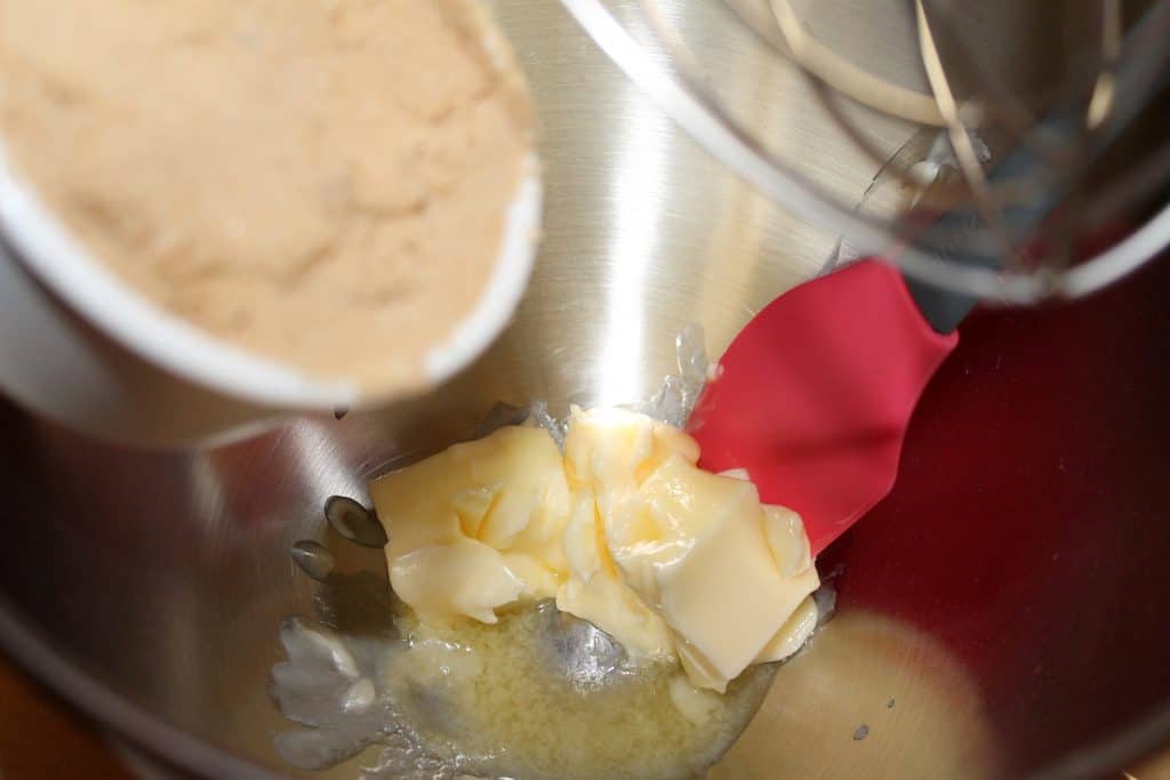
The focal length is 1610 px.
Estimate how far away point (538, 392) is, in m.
0.464
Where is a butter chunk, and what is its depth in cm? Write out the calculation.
Pixel: (478, 525)
Edge pixels: (391, 581), (562, 467)
Span in the image = √((562 - 391)² + (581 - 467)²) = 206 px
Real span ≈ 5.4 cm
Distance = focal length · real span / span in the image = 1610 · 5.4 / 206 = 42.2 cm
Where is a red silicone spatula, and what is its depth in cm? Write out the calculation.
Pixel: (824, 395)
Edge pixels: (761, 496), (898, 274)
Span in the image = √((898 - 761)² + (496 - 274)²) = 261 px
Real span ≈ 6.8 cm
Distance = focal length · real span / span in the image = 1610 · 6.8 / 261 = 41.9 cm
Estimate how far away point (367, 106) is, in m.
0.304
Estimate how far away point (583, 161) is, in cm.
46.0
